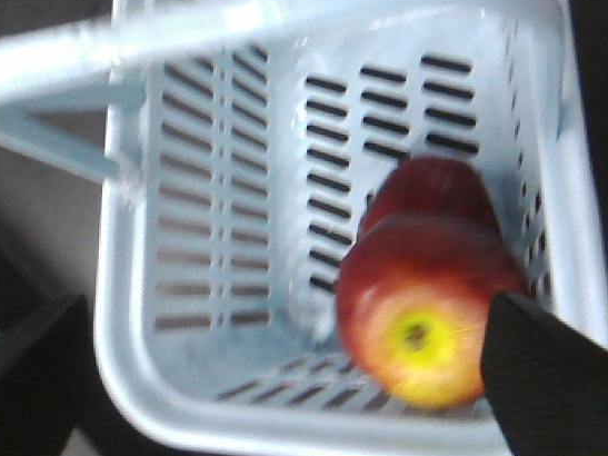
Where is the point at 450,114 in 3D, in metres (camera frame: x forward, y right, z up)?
(0.336, 0.088, 0.069)

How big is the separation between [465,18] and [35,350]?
31.9 centimetres

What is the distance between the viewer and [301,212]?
0.36 metres

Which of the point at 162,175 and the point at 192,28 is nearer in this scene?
the point at 192,28

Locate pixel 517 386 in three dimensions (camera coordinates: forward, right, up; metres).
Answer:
(0.102, 0.038, -0.028)

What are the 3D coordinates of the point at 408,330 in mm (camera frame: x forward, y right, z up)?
(221, 41, -40)

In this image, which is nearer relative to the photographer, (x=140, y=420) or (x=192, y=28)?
(x=192, y=28)

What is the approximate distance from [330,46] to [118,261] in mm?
205

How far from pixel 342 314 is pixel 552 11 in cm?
13.9

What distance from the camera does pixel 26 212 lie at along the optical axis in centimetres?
48.0

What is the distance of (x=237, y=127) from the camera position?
0.33m

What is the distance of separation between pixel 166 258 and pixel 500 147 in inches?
7.89

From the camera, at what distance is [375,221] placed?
286mm

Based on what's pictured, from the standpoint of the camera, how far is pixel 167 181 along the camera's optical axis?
0.27m

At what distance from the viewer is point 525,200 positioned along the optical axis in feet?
0.99

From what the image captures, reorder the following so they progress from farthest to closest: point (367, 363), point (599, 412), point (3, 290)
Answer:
1. point (3, 290)
2. point (367, 363)
3. point (599, 412)

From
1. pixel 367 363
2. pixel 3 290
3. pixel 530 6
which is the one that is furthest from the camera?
pixel 3 290

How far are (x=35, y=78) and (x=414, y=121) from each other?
0.23m

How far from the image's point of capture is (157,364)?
250 millimetres

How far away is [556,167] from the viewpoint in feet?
0.62

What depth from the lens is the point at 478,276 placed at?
0.21 meters

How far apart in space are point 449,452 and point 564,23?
0.15 metres

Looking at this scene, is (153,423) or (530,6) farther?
(153,423)
